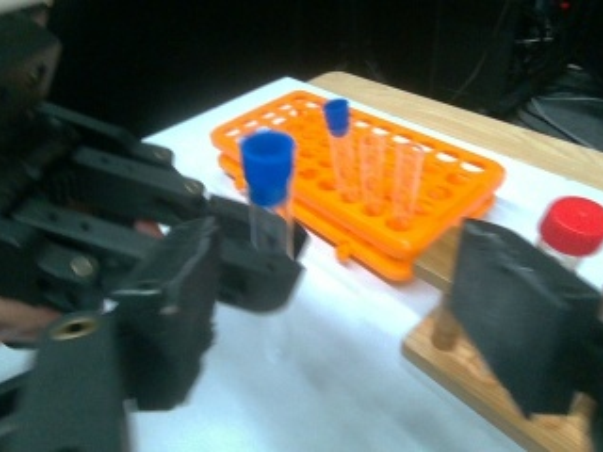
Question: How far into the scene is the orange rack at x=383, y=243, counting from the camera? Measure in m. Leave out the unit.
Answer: 0.269

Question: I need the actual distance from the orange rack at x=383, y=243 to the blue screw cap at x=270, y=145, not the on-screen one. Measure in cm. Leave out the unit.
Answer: 16.7

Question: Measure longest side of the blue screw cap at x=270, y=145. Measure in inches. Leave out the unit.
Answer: 0.9

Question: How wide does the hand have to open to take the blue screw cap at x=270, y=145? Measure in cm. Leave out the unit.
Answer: 1.3

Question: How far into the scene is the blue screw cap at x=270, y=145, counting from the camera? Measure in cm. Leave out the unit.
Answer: 11.9

